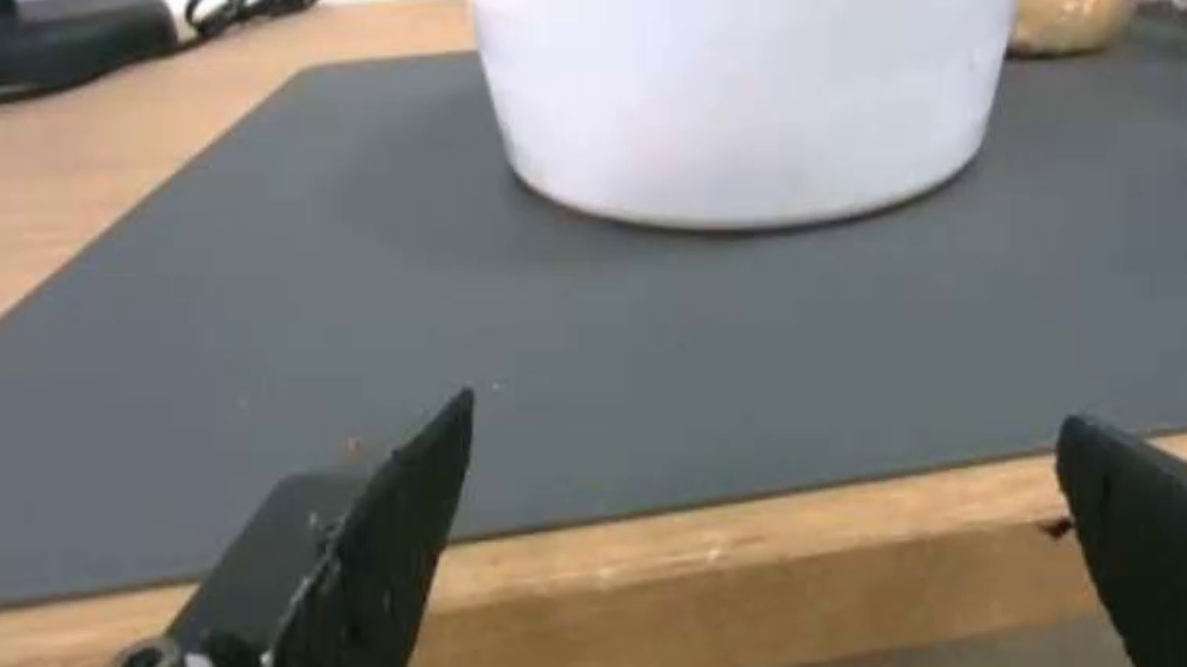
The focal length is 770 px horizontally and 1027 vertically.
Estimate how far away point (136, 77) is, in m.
0.487
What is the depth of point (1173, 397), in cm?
17.1
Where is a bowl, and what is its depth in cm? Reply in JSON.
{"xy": [751, 44], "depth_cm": 21.1}
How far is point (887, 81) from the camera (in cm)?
22.5
